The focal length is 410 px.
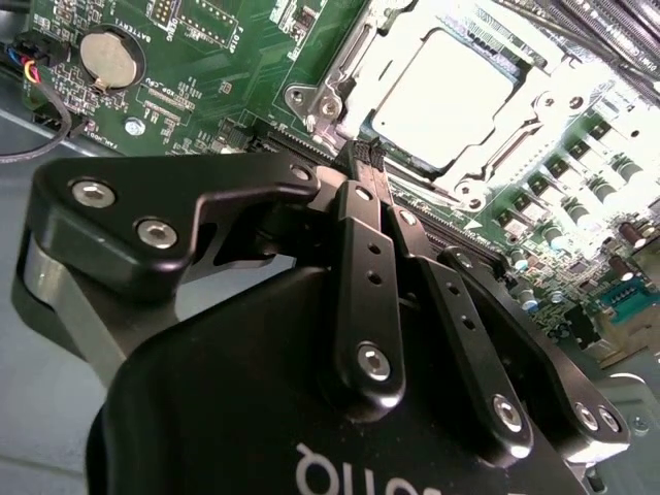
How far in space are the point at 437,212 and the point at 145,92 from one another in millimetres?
137

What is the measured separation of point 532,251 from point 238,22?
17.1 centimetres

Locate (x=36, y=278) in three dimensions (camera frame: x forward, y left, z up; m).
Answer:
(0.077, 0.055, -0.006)

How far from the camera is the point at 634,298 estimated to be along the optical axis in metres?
0.215

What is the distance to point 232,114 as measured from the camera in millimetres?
167

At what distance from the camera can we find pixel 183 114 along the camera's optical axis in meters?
0.167

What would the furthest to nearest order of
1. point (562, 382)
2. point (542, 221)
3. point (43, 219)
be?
point (542, 221) > point (562, 382) > point (43, 219)

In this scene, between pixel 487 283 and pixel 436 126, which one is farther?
pixel 436 126

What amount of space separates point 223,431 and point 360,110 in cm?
13.0

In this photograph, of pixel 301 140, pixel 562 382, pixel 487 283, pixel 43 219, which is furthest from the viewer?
pixel 301 140

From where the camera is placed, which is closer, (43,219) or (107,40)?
(43,219)

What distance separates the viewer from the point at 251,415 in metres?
0.059

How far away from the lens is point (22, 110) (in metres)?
0.165

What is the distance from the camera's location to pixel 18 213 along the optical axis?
0.137 metres

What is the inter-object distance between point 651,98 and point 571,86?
0.102ft

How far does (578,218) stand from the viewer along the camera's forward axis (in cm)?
18.5

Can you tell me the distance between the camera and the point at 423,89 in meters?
0.150

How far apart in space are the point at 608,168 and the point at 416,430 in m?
0.165

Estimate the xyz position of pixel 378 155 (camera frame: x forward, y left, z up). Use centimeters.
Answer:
(15.8, -2.0, 3.5)

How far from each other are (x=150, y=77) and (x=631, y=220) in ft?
0.734

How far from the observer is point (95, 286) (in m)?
0.073

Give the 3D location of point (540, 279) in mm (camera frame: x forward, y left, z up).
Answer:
(220, -116, -18)

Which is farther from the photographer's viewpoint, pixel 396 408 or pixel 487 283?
pixel 487 283
